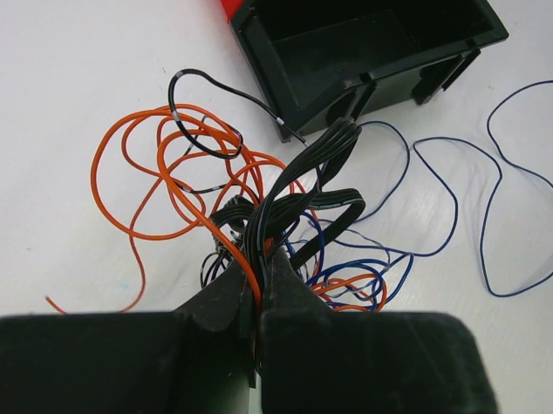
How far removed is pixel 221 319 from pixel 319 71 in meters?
0.294

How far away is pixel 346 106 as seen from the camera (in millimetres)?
257

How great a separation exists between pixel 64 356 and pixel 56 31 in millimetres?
372

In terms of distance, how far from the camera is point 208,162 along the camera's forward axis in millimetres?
287

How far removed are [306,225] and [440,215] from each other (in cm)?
11.8

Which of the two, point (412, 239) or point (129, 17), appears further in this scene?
point (129, 17)

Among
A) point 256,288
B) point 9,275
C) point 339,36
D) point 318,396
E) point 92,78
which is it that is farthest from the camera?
point 339,36

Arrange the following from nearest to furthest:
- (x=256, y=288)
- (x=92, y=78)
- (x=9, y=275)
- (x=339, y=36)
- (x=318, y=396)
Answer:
1. (x=318, y=396)
2. (x=256, y=288)
3. (x=9, y=275)
4. (x=92, y=78)
5. (x=339, y=36)

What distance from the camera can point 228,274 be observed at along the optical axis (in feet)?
0.343

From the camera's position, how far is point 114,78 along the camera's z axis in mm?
301

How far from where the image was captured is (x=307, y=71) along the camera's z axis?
316 mm

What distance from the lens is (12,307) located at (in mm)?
244

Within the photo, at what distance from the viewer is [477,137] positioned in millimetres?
315

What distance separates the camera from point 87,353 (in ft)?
0.104

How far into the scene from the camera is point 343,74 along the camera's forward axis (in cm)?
31.9

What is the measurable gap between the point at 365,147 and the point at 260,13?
14.3 cm

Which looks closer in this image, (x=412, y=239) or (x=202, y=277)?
(x=202, y=277)

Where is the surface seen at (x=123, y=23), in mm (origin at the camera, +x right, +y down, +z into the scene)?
(-142, -171, 317)

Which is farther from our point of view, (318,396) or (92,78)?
(92,78)

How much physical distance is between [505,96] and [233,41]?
26.9cm

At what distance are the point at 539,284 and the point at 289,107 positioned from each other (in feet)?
0.836

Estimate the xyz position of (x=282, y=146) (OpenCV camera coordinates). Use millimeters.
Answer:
(5, -52, 296)

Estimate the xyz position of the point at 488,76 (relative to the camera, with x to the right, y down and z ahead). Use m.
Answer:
(0.209, -0.129, 0.335)
